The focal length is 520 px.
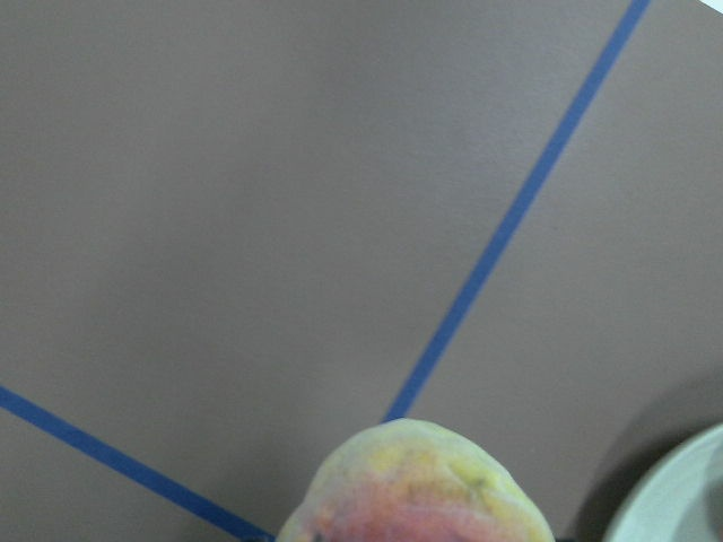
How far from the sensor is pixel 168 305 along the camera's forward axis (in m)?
0.285

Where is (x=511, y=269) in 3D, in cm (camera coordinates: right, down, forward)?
(8.6, 0.0, 29.9)

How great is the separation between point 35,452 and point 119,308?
0.284 feet

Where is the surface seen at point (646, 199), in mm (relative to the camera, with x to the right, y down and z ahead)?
(168, -41, 306)

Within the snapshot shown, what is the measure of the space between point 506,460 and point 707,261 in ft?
0.546

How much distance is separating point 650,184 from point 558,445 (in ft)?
0.529

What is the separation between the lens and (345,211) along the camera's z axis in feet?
0.966

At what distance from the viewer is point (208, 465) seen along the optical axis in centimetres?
28.1

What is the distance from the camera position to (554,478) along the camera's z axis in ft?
0.957

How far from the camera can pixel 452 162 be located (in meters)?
0.301

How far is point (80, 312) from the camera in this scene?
281mm

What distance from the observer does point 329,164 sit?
29.5 centimetres

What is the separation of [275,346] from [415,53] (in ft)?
0.611

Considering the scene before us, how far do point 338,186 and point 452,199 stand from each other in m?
0.066

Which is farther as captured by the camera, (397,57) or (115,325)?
(397,57)

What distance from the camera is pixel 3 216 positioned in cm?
28.1

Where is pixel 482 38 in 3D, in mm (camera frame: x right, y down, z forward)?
(71, -136, 307)

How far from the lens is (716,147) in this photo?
0.312 meters

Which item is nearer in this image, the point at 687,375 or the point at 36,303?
the point at 36,303

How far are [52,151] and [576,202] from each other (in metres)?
0.297
